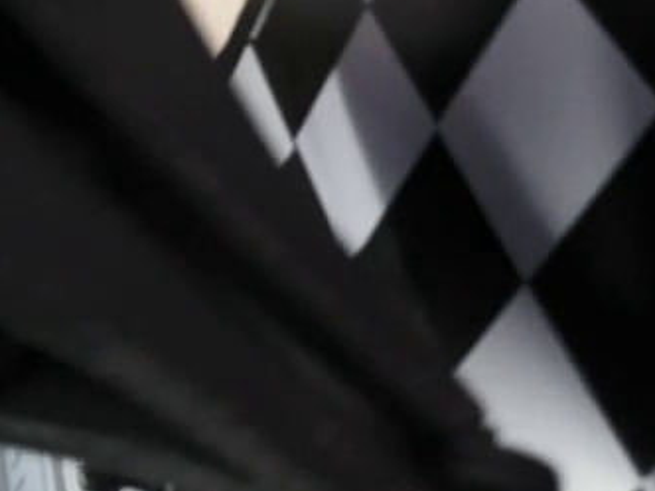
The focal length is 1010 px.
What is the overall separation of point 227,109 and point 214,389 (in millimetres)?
29

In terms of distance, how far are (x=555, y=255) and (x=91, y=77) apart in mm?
63

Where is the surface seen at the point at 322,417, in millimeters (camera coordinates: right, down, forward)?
(-1, 16, 94)

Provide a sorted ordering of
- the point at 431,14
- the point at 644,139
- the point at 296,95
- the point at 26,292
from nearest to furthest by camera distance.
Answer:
the point at 26,292 → the point at 644,139 → the point at 431,14 → the point at 296,95

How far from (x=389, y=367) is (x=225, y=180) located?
0.080ft

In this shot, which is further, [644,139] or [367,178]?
[367,178]

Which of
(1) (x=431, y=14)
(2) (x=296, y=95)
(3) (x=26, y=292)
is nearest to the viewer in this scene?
(3) (x=26, y=292)

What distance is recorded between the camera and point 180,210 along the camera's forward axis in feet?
0.34

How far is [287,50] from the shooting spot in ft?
0.64

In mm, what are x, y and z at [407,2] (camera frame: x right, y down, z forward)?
(13, -39, 160)

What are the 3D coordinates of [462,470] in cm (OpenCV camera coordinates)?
(1.3, 2.2, 9.7)

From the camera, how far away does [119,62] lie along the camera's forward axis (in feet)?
0.33

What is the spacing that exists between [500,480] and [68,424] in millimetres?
50

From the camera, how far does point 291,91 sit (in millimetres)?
193

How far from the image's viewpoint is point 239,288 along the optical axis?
10.5 cm

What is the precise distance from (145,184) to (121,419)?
27 millimetres

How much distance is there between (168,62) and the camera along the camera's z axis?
101 mm

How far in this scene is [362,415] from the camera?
0.334ft

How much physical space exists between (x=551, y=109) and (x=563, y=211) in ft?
0.05

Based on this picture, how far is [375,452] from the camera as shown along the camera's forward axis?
0.315 feet

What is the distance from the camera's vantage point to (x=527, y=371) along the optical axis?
0.13 metres

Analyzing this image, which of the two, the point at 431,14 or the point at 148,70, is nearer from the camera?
the point at 148,70
